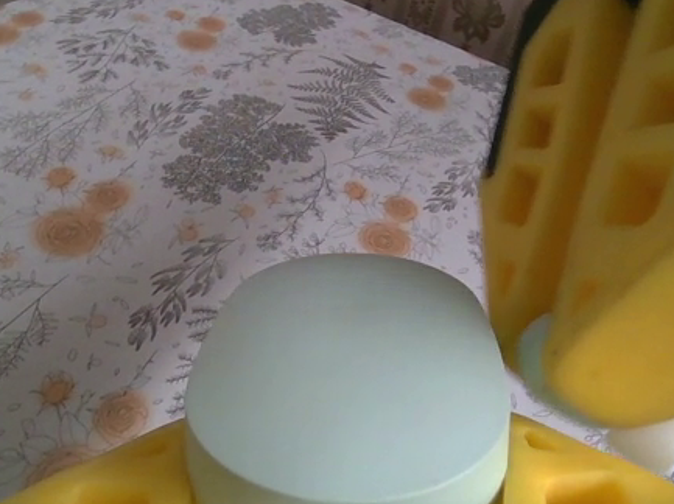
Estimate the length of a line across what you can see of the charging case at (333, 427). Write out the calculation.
True size ~ 3.5 cm
Endpoints: (187, 427), (508, 427)
Apparent size = 508 - 187 = 321 px
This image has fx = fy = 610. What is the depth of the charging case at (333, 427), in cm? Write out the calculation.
Distance from the camera = focal length * true size / apparent size = 610 * 3.5 / 321 = 6.7 cm
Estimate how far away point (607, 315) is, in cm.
7.4
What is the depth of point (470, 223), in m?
0.49
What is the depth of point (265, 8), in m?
0.69
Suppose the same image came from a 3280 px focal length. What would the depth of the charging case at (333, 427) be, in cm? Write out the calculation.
Distance from the camera = focal length * true size / apparent size = 3280 * 3.5 / 321 = 35.8 cm
